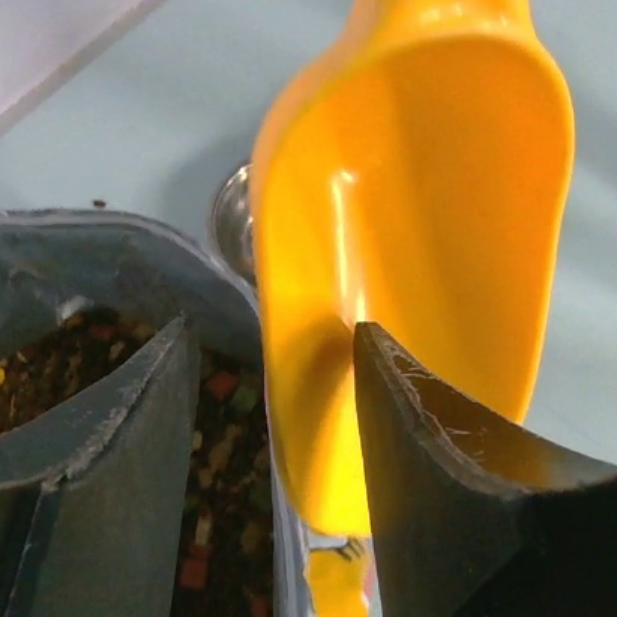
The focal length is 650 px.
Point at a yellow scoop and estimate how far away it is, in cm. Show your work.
Location: (413, 152)
Endpoints: (254, 215), (560, 215)
Size in the image = 560 - 254 = 306 px
Actual size ~ 6.0 cm
Depth = focal length * actual size / size in the image = 650 * 6.0 / 306 = 12.7 cm
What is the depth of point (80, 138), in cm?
57.9
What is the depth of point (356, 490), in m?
0.157
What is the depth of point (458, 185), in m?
0.131
